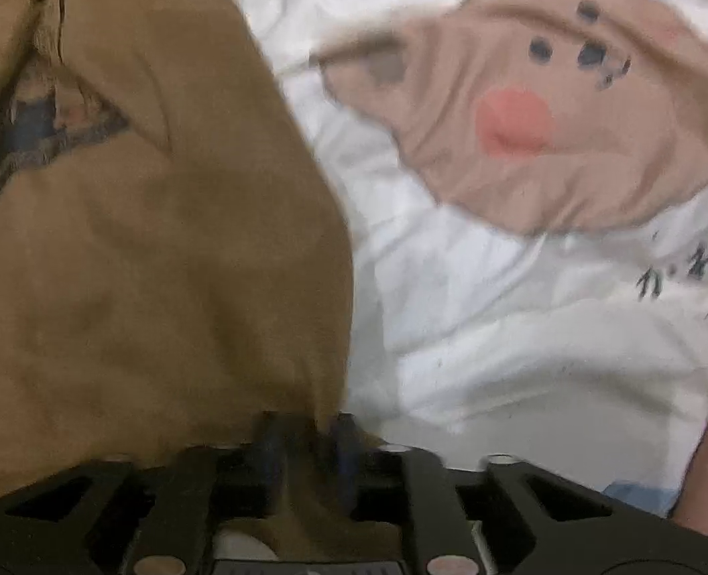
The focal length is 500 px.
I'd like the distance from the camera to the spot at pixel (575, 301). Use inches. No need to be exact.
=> I'd say 9 in.
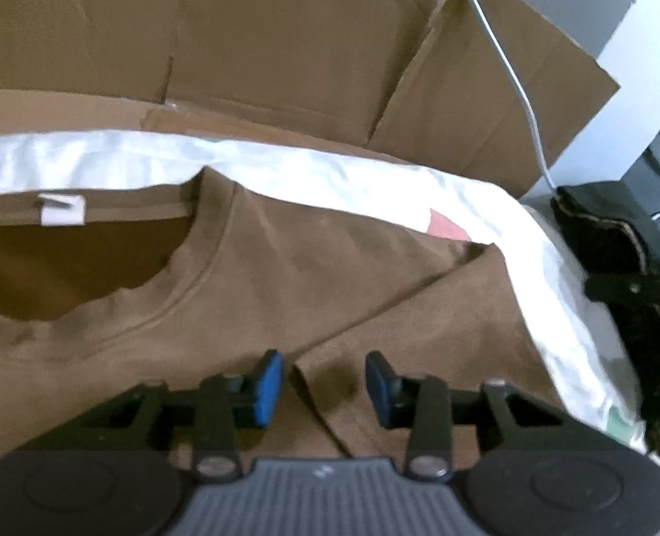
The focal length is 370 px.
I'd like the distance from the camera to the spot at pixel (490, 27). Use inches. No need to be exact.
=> I'd say 9 in.
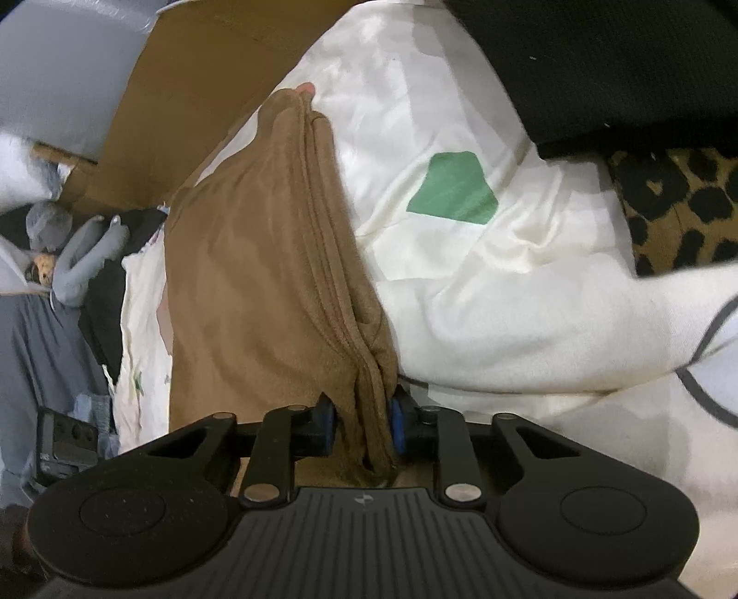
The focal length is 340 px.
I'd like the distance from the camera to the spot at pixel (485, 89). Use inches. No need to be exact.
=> I'd say 6 in.
